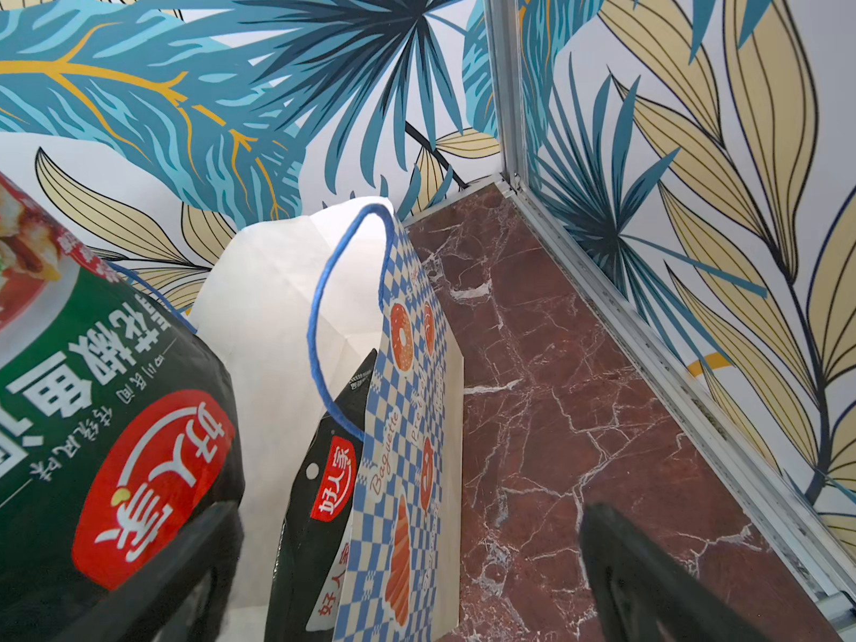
If this photo were cropped to just its right half, would most of the bag at pixel x=72, y=431 survive the crop?
Answer: no
Is the part of the bag at pixel x=72, y=431 lost if only the left half of the frame is kept?
Answer: no
